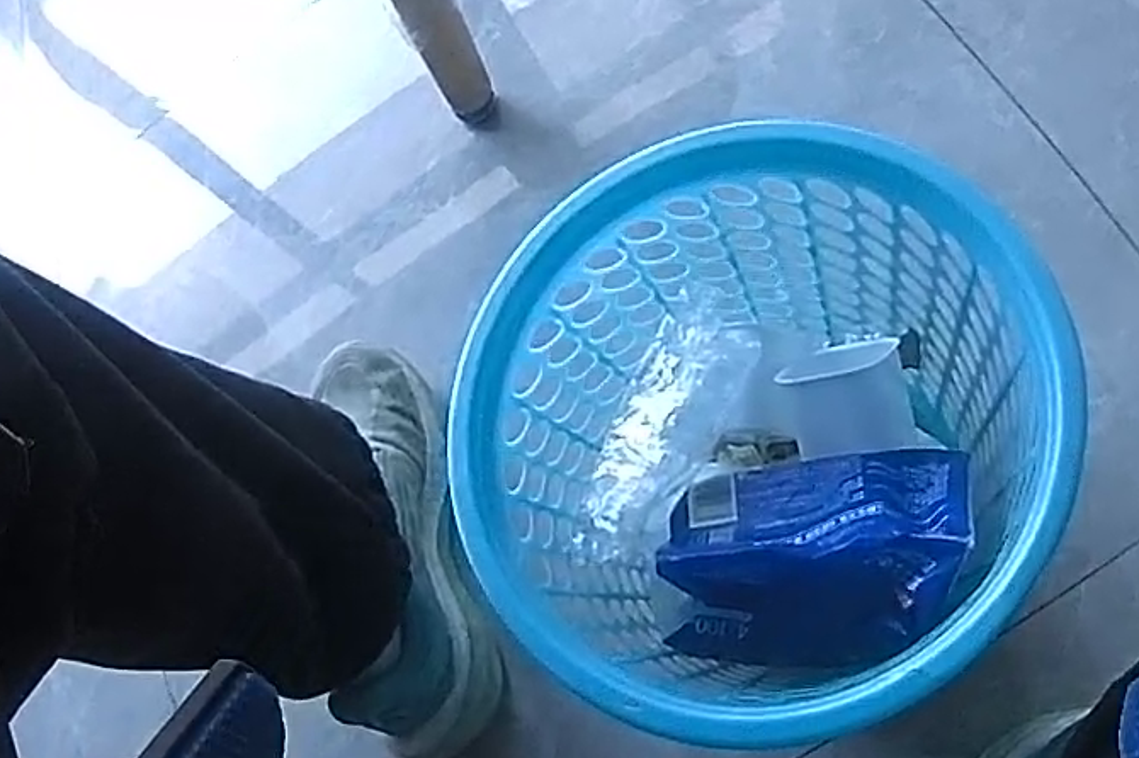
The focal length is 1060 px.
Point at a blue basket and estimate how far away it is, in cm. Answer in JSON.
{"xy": [827, 231], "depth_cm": 49.4}
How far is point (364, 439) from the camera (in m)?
0.68
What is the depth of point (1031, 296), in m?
0.41
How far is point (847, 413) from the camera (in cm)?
54.0
